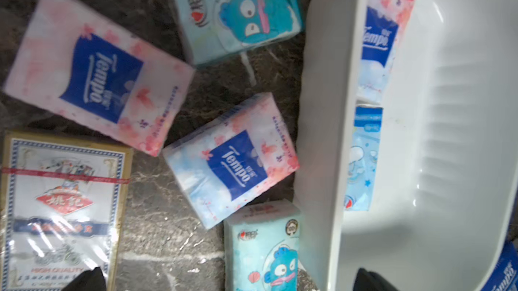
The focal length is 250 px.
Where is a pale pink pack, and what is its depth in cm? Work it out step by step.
Pixel: (89, 72)
Edges: (80, 123), (121, 27)
Apparent span = √((121 − 80)² + (123 − 27)²) = 104 px
True span ≈ 4.8 cm
Depth = focal length × true span ÷ apparent span = 250 × 4.8 ÷ 104 = 11.5 cm
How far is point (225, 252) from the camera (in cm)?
18.1
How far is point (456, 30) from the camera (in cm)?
20.3
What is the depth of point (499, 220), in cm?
18.9
